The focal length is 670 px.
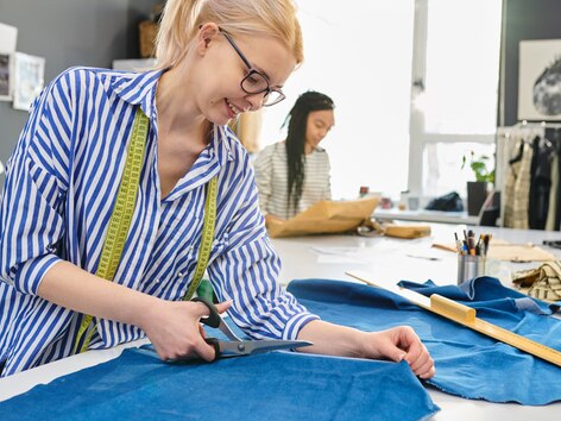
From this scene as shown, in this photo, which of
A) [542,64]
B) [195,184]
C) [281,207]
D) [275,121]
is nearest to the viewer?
[195,184]

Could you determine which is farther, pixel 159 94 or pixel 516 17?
pixel 516 17

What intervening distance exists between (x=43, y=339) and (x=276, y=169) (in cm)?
241

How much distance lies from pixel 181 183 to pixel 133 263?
6.3 inches

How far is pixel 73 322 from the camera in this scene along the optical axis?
1152 mm

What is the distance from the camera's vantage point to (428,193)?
19.6ft

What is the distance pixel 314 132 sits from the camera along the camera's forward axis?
352cm

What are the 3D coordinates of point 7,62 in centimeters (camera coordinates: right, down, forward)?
(-174, -94, 435)

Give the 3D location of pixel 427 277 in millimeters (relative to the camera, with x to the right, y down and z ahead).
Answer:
(431, 197, 1947)

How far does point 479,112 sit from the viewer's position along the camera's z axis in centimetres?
568

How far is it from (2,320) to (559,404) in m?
0.89

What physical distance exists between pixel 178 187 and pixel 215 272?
0.19 m

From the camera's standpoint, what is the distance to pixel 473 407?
88cm

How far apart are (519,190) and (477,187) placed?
0.55 m

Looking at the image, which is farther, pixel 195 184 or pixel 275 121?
pixel 275 121

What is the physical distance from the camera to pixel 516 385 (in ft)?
3.09

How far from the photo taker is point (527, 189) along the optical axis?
15.9ft

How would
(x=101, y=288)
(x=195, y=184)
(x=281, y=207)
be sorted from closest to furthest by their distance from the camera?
(x=101, y=288) < (x=195, y=184) < (x=281, y=207)

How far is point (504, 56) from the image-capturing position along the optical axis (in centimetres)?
551

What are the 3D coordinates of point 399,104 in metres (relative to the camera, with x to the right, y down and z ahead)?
(1.09, -0.97, 6.03)

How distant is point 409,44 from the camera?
19.5 feet

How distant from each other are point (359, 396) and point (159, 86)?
0.67 meters
